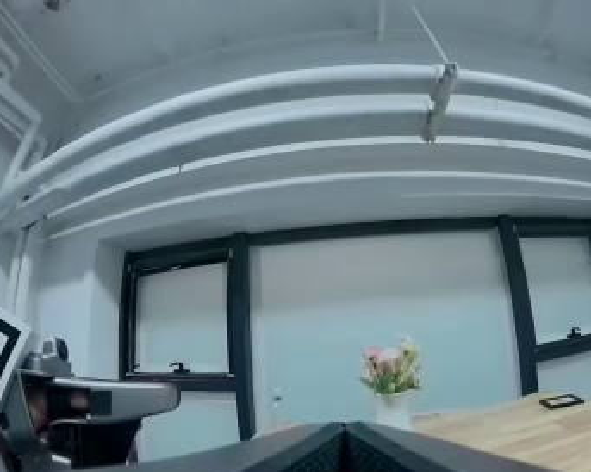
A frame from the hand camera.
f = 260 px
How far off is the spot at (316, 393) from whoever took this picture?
approx. 1.30m

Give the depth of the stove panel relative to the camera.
not in this picture

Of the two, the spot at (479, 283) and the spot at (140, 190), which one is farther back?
the spot at (140, 190)

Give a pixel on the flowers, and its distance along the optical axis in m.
(391, 366), 0.48m

